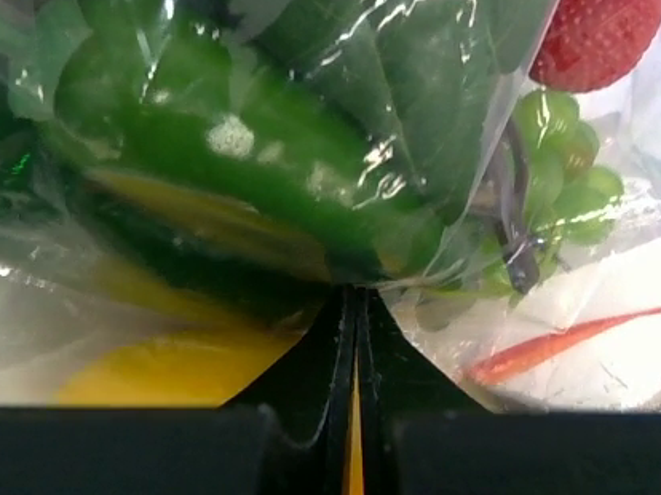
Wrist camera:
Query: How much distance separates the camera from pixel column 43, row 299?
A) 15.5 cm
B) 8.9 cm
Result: A) 15.5 cm
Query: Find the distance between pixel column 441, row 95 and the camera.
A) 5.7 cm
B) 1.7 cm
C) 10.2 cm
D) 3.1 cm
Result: C) 10.2 cm
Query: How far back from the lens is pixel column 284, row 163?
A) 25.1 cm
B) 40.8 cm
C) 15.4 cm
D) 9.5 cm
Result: D) 9.5 cm
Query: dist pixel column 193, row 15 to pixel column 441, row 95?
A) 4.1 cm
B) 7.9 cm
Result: A) 4.1 cm
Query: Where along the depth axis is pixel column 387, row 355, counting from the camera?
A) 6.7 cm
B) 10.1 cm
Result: B) 10.1 cm
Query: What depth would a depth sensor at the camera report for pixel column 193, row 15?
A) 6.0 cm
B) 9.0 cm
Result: B) 9.0 cm
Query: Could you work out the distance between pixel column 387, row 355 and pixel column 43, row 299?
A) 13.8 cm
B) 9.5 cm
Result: B) 9.5 cm
